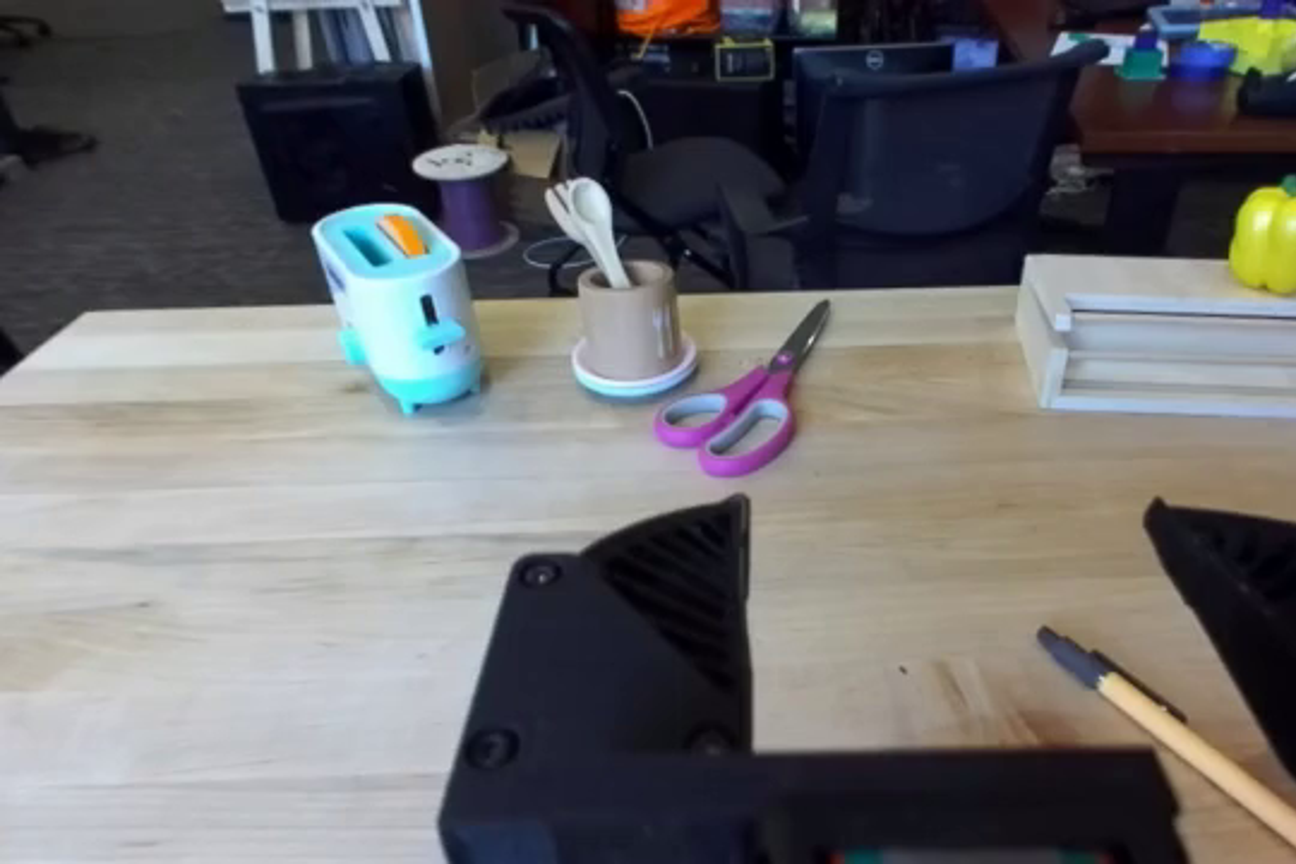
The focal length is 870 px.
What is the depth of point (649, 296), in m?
0.495
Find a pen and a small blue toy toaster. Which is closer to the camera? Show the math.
Pen: pixel (1090, 668), depth ≈ 34.5 cm
Small blue toy toaster: pixel (392, 260), depth ≈ 49.2 cm
Comparison: 34.5 < 49.2
Closer: pen
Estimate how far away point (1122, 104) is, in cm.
151.7
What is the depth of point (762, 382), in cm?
50.5
